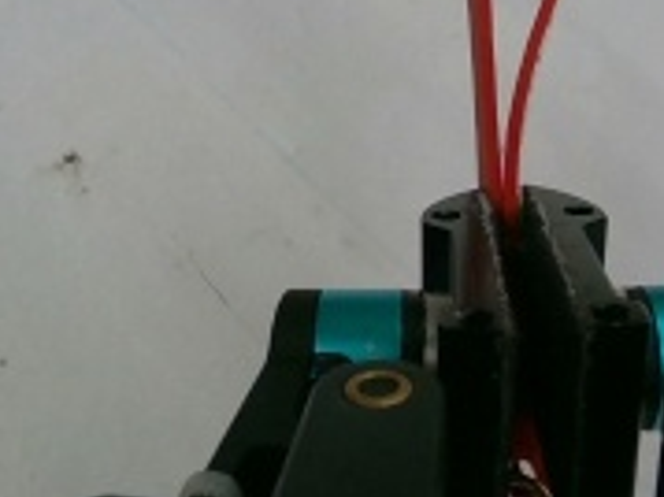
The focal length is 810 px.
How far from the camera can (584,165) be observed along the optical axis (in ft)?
0.641

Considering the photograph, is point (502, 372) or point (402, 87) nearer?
point (502, 372)

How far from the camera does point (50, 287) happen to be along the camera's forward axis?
19.9 centimetres

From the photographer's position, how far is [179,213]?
0.202 metres

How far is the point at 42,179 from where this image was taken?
20.9 cm

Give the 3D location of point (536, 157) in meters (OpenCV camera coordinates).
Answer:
(0.051, -0.023, 0.198)

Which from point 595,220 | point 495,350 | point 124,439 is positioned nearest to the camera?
point 495,350

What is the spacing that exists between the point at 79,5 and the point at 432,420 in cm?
19.5

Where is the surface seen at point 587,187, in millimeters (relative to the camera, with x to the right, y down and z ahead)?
(63, -15, 193)

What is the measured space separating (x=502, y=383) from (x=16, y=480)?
139 millimetres

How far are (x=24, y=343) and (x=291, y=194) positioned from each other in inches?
2.76

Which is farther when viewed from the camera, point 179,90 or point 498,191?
point 179,90

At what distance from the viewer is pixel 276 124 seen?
0.208 m

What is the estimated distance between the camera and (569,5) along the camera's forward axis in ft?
0.697

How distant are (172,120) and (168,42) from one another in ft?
0.079

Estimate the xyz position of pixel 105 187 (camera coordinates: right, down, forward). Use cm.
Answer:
(-5.5, -1.5, 20.7)

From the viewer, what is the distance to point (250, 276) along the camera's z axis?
194mm

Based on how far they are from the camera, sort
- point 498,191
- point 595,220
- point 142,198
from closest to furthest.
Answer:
point 595,220 < point 498,191 < point 142,198

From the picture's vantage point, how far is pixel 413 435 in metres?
0.065

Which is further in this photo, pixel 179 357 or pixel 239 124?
pixel 239 124

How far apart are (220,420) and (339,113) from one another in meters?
0.081

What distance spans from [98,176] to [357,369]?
0.148 metres

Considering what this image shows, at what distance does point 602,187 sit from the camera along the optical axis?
0.193m
